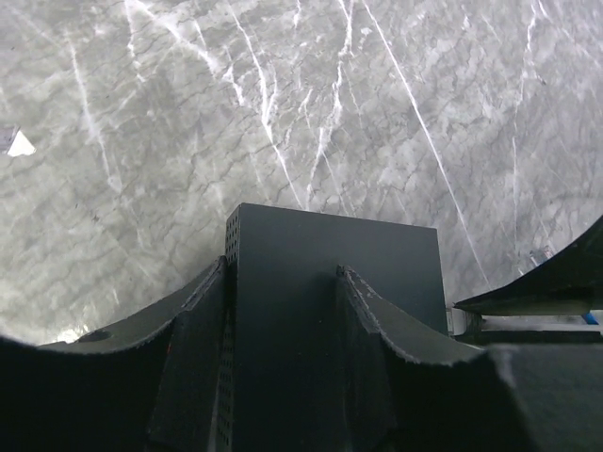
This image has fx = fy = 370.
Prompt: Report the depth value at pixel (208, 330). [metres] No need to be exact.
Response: 0.11 m

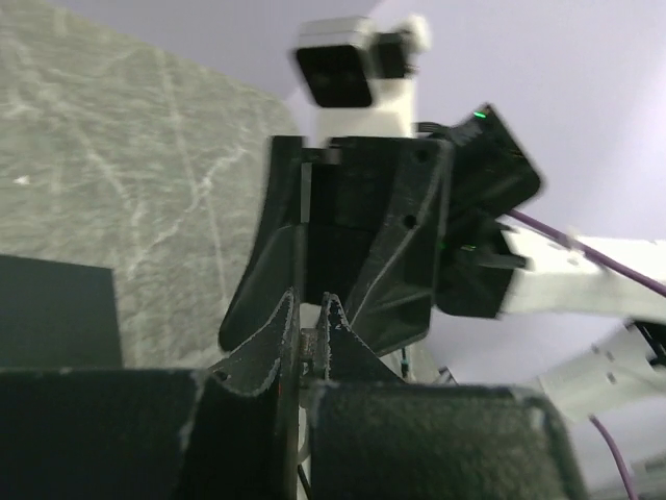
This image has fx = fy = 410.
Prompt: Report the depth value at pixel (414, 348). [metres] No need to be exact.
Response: 0.78 m

